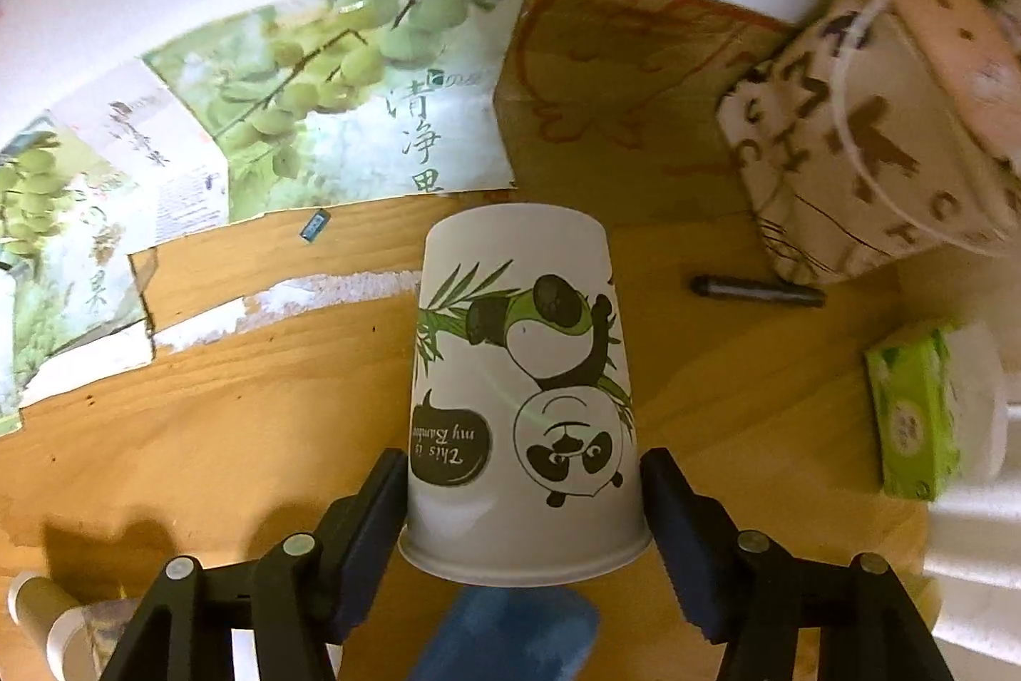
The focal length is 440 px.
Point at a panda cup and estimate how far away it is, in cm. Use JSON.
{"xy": [522, 420], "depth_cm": 8.7}
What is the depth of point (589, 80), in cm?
21.6
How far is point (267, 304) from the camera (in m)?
0.190
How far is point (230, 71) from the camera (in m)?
0.127
